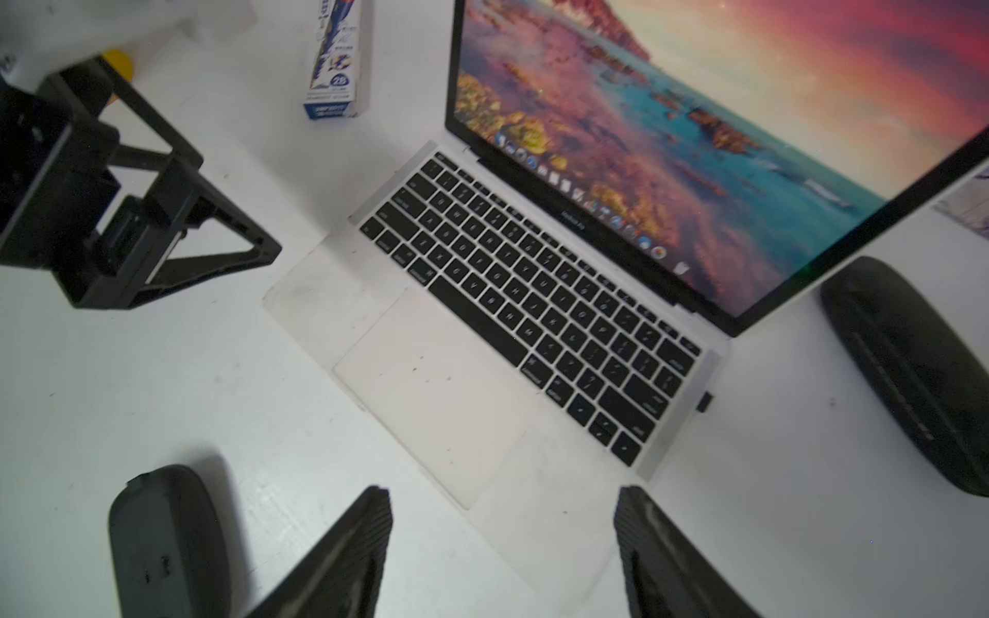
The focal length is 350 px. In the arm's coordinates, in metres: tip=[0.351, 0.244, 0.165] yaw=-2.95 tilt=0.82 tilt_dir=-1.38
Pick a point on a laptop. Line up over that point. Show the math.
Laptop: pixel (640, 189)
Spot straight below the gripper: (500, 469)
Gap right in the picture ≈ 0.099 m
Gap up in the picture ≈ 0.173 m
Picture right, in the arm's axes = (cos(yaw), sin(yaw)) = (cos(-2.95), sin(-2.95)) = (-0.982, -0.190)
Picture up, in the arm's axes = (-sin(yaw), cos(yaw)) = (0.190, -0.982)
Move = gap right * picture right + gap up * picture up = 0.099 * (-0.982, -0.190) + 0.173 * (0.190, -0.982) = (-0.064, -0.189) m
New position = tip + move = (0.351, 0.244) + (-0.064, -0.189) = (0.287, 0.055) m
Length of the move = sqrt((-0.064)^2 + (-0.189)^2) = 0.200 m
Lined up before moving (within 0.02 m)? 0.200 >= 0.02, so no
